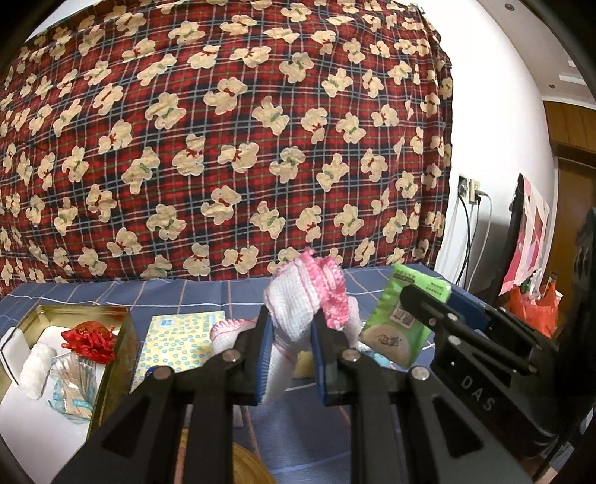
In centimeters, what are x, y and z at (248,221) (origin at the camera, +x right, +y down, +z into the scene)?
(-8.3, -6.3, 42.9)

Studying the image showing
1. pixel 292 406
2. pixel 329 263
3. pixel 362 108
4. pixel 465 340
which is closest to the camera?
pixel 465 340

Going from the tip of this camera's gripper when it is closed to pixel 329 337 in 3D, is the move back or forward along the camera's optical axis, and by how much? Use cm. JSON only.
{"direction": "back", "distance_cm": 4.2}

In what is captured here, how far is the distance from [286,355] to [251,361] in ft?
0.126

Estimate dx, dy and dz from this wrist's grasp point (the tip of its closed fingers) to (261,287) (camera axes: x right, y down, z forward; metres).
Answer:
(-0.056, 0.028, 0.294)

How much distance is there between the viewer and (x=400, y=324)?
0.471ft

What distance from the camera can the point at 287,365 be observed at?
0.110 metres

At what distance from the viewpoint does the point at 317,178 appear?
1.473ft

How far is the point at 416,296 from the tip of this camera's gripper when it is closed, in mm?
83

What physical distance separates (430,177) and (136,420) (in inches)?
27.00

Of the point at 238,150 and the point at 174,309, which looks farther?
the point at 238,150

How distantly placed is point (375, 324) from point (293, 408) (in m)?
0.117

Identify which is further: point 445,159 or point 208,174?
point 445,159

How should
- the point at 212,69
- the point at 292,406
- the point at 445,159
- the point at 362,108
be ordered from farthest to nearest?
the point at 445,159 → the point at 362,108 → the point at 212,69 → the point at 292,406

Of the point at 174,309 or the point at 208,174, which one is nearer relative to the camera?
the point at 174,309

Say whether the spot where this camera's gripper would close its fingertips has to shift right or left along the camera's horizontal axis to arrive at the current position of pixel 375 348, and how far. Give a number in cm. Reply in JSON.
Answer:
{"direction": "right", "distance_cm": 6.1}

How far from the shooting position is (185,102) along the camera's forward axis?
0.971ft

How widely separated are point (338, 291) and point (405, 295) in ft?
0.174

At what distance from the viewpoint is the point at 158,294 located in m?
0.356

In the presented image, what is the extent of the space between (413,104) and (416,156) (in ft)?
0.497

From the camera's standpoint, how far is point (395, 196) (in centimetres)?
52.1

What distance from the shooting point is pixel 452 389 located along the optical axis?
2.58 inches

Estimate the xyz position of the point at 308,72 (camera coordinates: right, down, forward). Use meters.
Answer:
(0.035, -0.366, 0.348)

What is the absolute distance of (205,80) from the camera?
290 millimetres

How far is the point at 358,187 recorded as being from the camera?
1.558ft

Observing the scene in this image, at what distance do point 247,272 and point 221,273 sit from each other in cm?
5.6

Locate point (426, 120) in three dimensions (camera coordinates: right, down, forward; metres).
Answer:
(0.375, -0.373, 0.471)
